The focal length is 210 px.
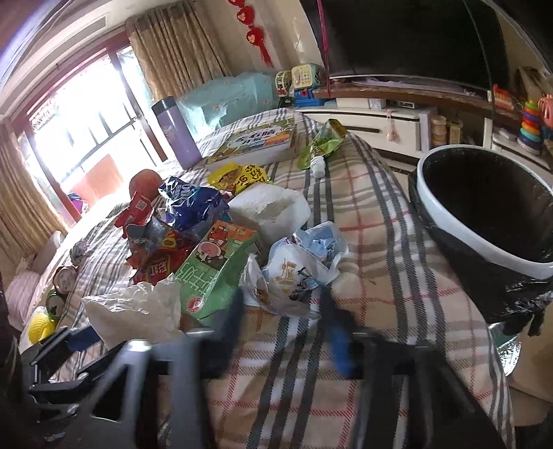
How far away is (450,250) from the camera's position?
117mm

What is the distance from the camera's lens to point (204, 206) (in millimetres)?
193

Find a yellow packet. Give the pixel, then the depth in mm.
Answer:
(238, 176), 240 mm

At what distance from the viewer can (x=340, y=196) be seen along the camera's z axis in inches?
8.25

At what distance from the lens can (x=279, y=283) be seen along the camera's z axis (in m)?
0.126

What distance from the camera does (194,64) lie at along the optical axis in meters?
1.660

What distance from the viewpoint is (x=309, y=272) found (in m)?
0.125

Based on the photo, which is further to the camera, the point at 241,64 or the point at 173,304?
the point at 241,64

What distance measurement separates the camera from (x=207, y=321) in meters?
0.134

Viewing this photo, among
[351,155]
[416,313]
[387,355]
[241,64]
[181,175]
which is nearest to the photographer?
[387,355]

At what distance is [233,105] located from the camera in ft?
4.765

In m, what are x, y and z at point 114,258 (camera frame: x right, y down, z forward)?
(-0.290, 0.039, 0.290)

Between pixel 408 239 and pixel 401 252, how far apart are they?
0.012 meters

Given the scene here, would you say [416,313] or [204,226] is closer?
[416,313]

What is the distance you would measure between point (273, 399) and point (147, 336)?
0.105 metres

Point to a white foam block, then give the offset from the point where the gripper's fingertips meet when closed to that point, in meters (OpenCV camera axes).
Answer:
(270,210), offset (-0.009, -0.058, 0.045)

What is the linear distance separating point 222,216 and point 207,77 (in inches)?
101.72

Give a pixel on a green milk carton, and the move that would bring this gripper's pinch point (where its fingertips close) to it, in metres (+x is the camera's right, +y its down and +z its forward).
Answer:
(214, 272), offset (-0.049, -0.010, 0.022)

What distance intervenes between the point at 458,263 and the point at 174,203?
258 mm

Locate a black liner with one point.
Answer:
[484, 221]

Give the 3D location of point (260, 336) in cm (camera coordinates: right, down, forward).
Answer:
(-1.3, 6.8, 13.4)
